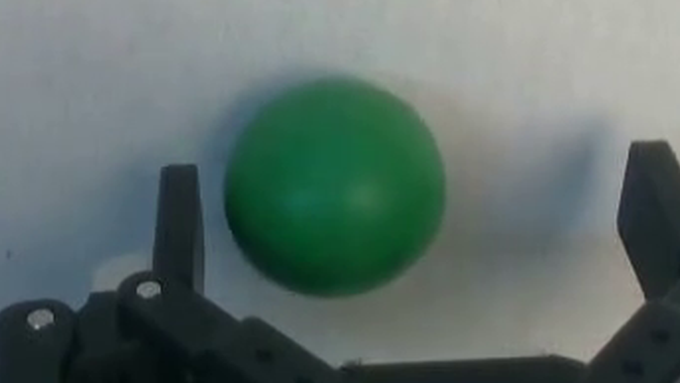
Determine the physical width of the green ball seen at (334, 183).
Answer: Around 0.043 metres.
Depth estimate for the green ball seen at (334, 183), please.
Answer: Around 0.223 metres.
